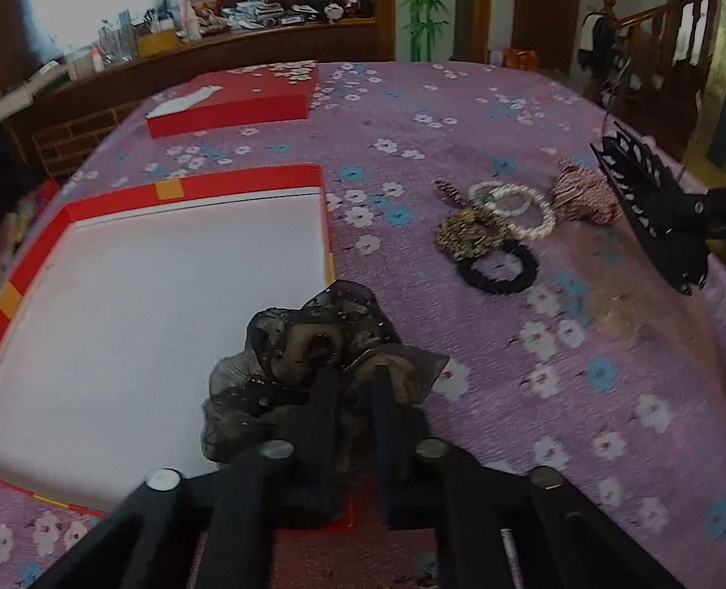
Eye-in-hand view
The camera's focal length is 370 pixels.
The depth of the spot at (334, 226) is 11 inches.
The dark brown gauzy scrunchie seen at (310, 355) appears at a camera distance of 5 inches.
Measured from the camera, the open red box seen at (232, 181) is 11 inches away.
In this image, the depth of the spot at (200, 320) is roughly 8 inches.
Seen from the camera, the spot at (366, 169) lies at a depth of 13 inches.
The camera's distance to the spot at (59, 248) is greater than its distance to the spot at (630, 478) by 5 inches.
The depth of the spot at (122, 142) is 17 inches.
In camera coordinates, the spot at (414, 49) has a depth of 35 inches.
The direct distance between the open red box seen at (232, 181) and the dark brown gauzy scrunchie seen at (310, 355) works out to 9 inches.
